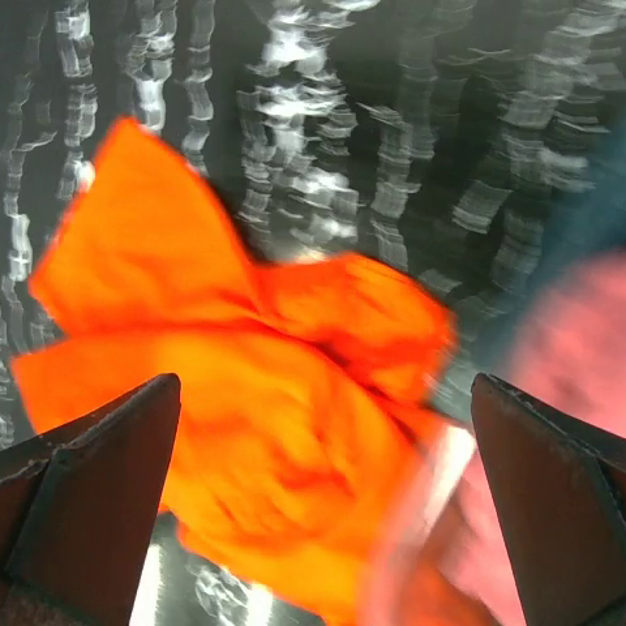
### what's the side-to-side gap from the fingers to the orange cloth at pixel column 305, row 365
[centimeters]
1.2 cm to the left

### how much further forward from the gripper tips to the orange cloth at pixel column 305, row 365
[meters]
about 0.093 m

